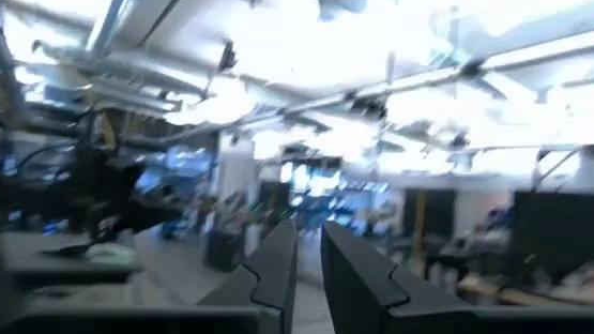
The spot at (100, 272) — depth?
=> 98.9 centimetres
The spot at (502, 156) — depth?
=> 452.2 centimetres
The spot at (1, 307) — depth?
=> 61.7 centimetres
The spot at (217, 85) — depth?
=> 454.0 centimetres
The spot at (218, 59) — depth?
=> 424.3 centimetres
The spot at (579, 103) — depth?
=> 415.6 centimetres
